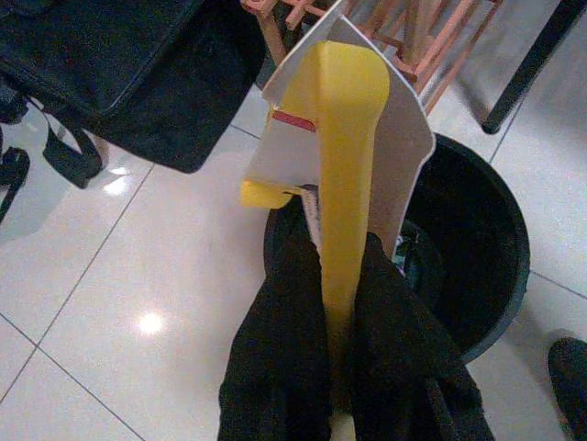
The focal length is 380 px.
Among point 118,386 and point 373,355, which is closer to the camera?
point 373,355

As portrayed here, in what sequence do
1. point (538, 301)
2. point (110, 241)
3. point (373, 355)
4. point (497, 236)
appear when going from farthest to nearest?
point (110, 241) > point (538, 301) > point (497, 236) > point (373, 355)

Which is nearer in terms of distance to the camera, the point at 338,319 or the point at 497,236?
the point at 338,319

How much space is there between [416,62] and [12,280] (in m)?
0.770

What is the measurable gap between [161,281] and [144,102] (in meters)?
0.307

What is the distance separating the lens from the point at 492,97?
590 mm

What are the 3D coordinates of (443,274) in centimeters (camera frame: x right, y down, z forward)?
(20.7, 7.9, 53.0)

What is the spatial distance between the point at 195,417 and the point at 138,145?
435mm

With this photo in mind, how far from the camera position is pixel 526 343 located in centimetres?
51.3

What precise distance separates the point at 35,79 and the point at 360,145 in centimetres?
54.9

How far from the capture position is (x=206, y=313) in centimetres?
60.8

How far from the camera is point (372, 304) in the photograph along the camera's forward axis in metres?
0.065

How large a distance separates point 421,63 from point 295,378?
0.378 m

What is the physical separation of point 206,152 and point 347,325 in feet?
2.014

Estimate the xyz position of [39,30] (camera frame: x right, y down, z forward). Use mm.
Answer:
(-325, -235, 461)

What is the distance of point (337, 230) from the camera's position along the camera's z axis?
6.7cm

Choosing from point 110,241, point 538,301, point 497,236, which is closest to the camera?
point 497,236

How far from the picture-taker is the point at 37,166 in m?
0.717

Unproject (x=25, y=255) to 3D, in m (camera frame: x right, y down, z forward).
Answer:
(-0.512, 0.070, 0.687)

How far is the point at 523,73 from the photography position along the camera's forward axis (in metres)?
0.477

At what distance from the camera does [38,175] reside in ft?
2.340

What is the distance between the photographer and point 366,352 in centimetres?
6.1
